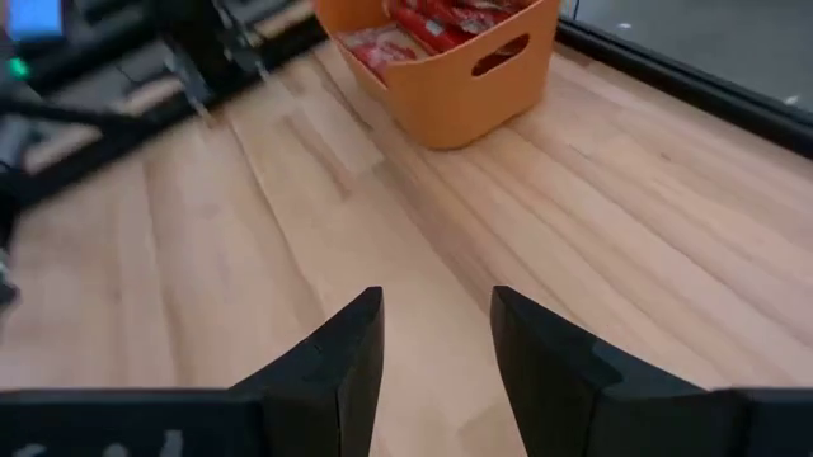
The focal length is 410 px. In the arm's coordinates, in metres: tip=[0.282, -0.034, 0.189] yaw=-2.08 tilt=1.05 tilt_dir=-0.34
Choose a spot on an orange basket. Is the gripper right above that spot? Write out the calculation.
Orange basket: pixel (450, 105)
Spot straight below the gripper: (506, 447)
Gap right in the image ~ -0.004 m
Gap up in the image ~ 0.264 m
Image right, in the arm's axes = (cos(yaw), sin(yaw)) = (cos(-2.08), sin(-2.08)) = (-0.487, -0.873)
Image up, in the arm's axes = (-sin(yaw), cos(yaw)) = (0.873, -0.487)
Move = gap right * image right + gap up * image up = -0.004 * (-0.487, -0.873) + 0.264 * (0.873, -0.487) = (0.232, -0.125) m
Target = tip + move = (0.282, -0.034) + (0.232, -0.125) = (0.514, -0.159) m
Length of the move = sqrt(0.232**2 + (-0.125)**2) = 0.264 m
Lined up (within 0.02 m)? 0.264 >= 0.02, so no
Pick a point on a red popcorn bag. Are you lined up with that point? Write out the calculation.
Red popcorn bag: pixel (436, 36)
Spot straight below the gripper: (506, 447)
Gap right in the image ~ -0.009 m
Gap up in the image ~ 0.355 m
Image right, in the arm's axes = (cos(yaw), sin(yaw)) = (cos(-2.08), sin(-2.08)) = (-0.487, -0.873)
Image up, in the arm's axes = (-sin(yaw), cos(yaw)) = (0.873, -0.487)
Move = gap right * image right + gap up * image up = -0.009 * (-0.487, -0.873) + 0.355 * (0.873, -0.487) = (0.314, -0.165) m
Target = tip + move = (0.282, -0.034) + (0.314, -0.165) = (0.596, -0.199) m
Length of the move = sqrt(0.314**2 + (-0.165)**2) = 0.355 m
Lined up (within 0.02 m)? 0.355 >= 0.02, so no
